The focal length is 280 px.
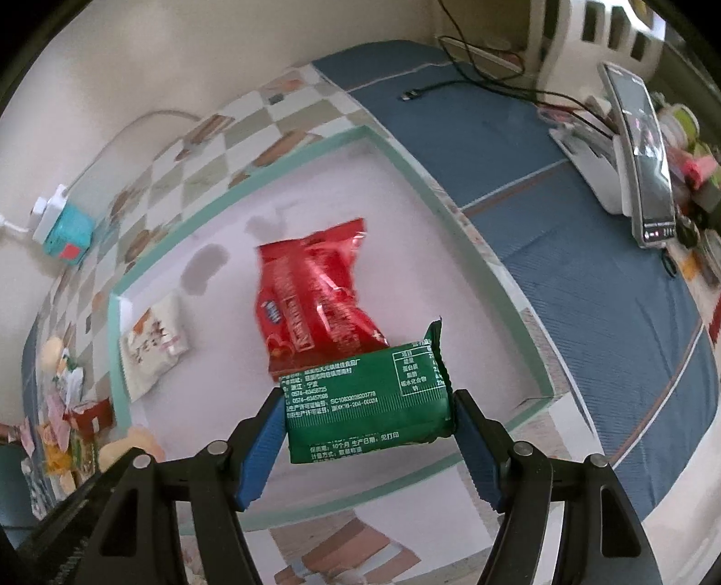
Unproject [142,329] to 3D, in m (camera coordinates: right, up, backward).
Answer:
(-0.177, -0.025, -0.175)

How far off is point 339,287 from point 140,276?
21.0 cm

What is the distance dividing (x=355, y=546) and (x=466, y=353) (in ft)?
0.445

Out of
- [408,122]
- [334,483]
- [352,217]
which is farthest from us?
[408,122]

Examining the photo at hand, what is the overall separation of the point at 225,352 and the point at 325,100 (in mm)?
283

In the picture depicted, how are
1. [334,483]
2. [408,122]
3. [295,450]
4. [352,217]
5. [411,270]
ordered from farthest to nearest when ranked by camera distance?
[408,122] → [352,217] → [411,270] → [334,483] → [295,450]

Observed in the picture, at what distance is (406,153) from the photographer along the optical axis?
21.0 centimetres

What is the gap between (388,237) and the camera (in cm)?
18.1

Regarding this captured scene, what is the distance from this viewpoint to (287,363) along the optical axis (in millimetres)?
130

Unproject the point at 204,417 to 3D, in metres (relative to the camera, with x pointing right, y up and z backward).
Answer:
(-0.111, -0.085, -0.161)

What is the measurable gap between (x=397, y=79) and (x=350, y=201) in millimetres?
211

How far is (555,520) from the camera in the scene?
0.302 ft

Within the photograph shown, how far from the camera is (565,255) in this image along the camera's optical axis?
157 millimetres

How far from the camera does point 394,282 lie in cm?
16.9

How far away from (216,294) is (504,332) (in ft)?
0.653

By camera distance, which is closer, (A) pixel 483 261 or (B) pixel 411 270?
(A) pixel 483 261

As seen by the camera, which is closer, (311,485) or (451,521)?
(451,521)

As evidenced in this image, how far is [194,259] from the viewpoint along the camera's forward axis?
212 mm

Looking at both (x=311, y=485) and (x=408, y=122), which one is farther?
(x=408, y=122)

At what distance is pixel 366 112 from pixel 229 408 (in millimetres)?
286

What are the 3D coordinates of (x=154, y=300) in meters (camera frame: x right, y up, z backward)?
(-0.190, -0.003, -0.208)

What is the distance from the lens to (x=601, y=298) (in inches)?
5.52

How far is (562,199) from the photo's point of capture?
6.78 inches
